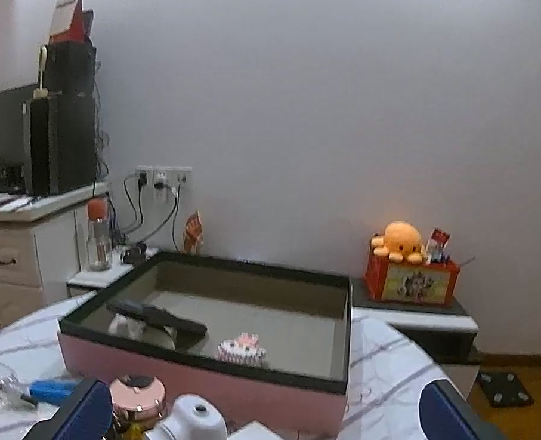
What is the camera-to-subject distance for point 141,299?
1.526 feet

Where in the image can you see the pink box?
[211, 395]

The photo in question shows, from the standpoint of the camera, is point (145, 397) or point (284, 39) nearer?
point (145, 397)

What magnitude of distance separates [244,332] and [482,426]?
1.201 ft

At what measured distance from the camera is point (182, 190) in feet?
4.68

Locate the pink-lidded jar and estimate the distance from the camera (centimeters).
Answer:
(138, 398), 22.9 centimeters

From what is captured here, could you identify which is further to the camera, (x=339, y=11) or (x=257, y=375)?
(x=339, y=11)

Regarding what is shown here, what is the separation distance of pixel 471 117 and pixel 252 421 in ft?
4.67

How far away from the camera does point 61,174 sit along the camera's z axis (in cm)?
114.4

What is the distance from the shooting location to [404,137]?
1323mm

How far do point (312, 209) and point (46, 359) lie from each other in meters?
1.18

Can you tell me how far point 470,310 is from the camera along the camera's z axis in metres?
1.45

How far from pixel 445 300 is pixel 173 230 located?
1.09 m

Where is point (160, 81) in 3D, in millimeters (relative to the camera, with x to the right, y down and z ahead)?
(-423, -558, 1340)

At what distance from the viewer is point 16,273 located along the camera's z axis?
974mm

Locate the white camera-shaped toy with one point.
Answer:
(194, 435)

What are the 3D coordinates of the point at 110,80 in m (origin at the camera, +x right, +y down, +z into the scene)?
(-0.646, -0.597, 1.348)

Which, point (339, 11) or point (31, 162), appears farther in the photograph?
point (339, 11)

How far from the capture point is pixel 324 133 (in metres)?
1.34

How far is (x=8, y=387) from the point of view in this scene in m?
0.25
